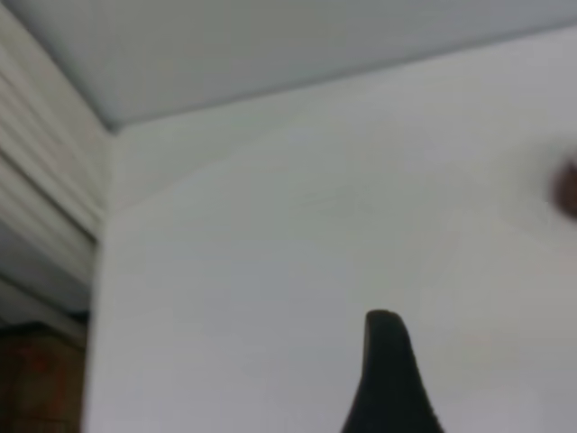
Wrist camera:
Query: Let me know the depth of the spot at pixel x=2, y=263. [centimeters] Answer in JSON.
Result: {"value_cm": 97}
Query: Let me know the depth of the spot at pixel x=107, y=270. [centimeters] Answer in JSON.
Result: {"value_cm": 76}
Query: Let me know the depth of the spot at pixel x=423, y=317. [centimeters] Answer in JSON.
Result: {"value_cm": 65}
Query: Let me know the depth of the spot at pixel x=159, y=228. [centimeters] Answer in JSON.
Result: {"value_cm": 77}
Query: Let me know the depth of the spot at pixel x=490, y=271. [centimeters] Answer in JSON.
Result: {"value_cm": 66}
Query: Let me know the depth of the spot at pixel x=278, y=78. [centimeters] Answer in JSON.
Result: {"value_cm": 83}
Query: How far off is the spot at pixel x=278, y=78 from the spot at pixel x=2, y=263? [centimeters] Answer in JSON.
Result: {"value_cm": 58}
